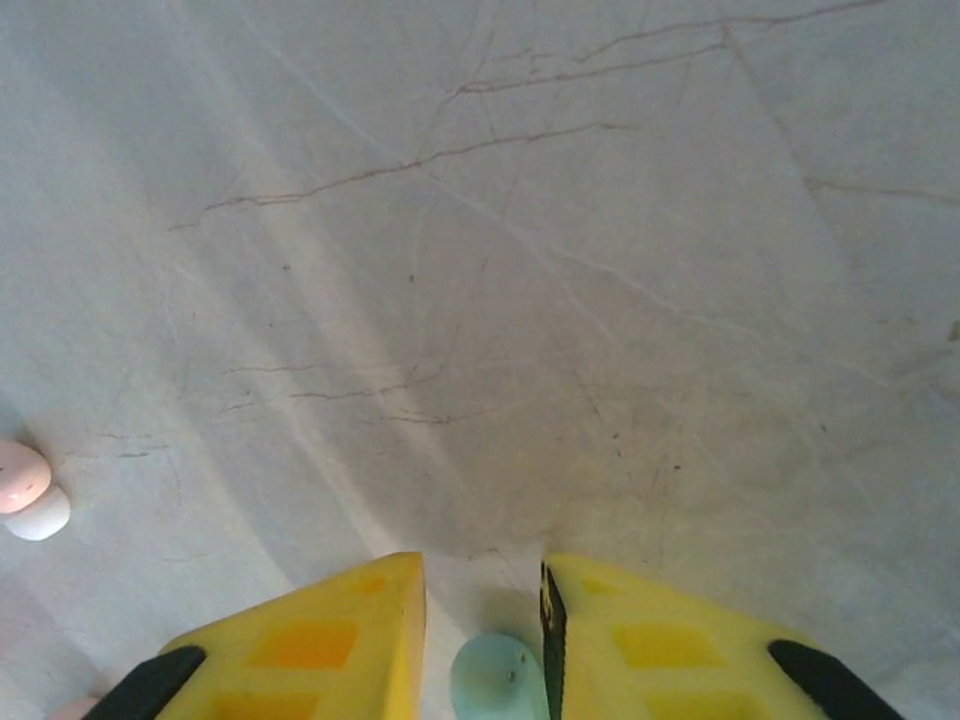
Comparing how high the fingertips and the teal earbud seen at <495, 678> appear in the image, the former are higher.
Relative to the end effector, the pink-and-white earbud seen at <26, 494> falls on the left.
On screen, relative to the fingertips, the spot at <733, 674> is lower.
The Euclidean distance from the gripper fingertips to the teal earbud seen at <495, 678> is 1.4 cm.
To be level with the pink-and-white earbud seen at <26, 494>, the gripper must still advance 3.6 cm.
